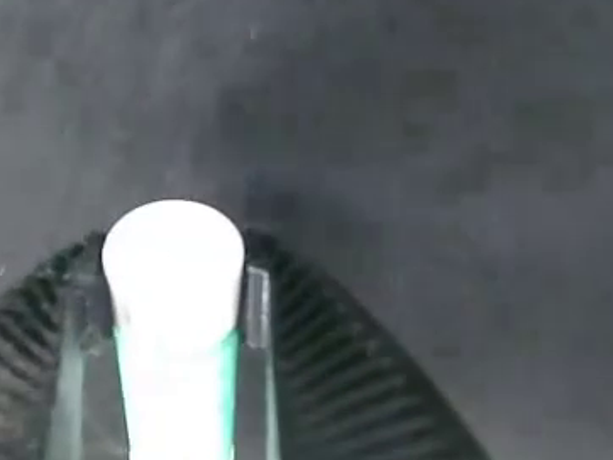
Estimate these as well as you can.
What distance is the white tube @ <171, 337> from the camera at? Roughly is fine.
Approx. 12 centimetres
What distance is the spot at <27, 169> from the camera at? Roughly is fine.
Approx. 14 centimetres
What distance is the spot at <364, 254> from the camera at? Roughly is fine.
Approx. 14 centimetres
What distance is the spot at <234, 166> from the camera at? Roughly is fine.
Approx. 13 centimetres
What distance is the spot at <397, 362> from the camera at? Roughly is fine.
Approx. 10 centimetres
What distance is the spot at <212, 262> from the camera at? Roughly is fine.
Approx. 12 centimetres
